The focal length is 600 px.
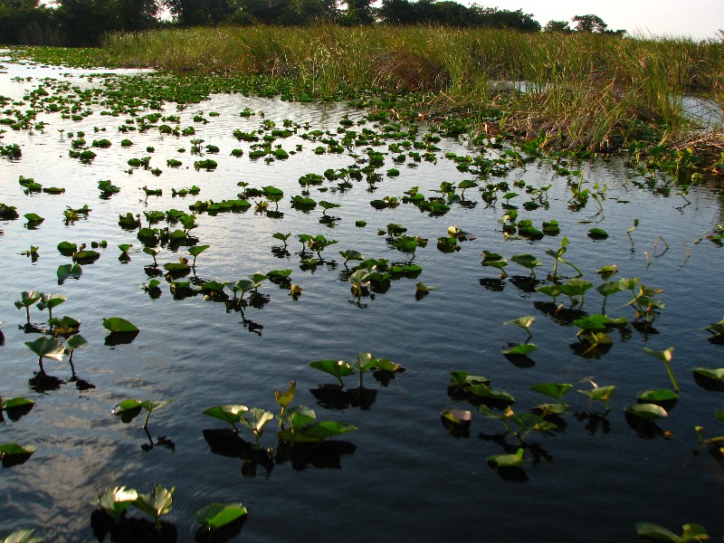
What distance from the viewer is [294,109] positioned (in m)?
18.2

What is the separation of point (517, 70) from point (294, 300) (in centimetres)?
1938

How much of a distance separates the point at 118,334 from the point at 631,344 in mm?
3859

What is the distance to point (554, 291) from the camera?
16.5 feet

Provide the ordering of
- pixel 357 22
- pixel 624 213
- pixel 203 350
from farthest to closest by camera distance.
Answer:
pixel 357 22, pixel 624 213, pixel 203 350

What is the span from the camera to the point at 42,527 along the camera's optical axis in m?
2.69

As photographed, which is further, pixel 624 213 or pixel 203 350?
pixel 624 213

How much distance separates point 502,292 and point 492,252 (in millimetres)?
885

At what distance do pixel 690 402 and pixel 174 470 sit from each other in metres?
3.08

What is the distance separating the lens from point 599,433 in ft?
11.2

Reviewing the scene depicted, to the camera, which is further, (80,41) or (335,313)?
(80,41)

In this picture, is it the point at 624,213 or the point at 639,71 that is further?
the point at 639,71

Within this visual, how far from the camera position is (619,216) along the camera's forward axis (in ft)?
26.1

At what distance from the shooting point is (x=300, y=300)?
518 cm

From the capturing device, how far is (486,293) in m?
5.38

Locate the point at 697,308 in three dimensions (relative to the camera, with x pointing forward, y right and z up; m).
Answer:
(5.12, 2.87, -0.31)

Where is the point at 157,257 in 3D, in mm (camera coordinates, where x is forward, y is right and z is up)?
(6234, -2124, 146)

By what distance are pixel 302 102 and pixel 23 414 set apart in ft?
56.1

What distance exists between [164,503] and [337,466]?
91 cm

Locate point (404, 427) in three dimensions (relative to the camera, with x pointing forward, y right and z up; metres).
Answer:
(3.44, 0.25, -0.90)

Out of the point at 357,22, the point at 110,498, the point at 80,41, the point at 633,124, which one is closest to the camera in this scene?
the point at 110,498

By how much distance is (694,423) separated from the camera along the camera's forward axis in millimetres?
3523

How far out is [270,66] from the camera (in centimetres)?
2669
